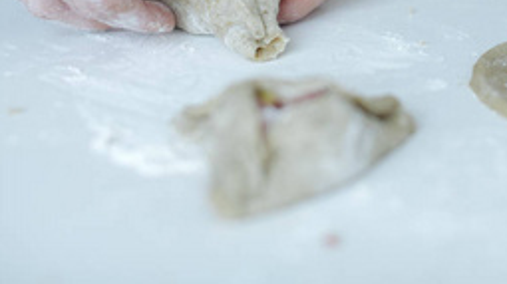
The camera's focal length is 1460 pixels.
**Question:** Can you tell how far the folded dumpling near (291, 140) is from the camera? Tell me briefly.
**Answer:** 0.522 m from the camera.

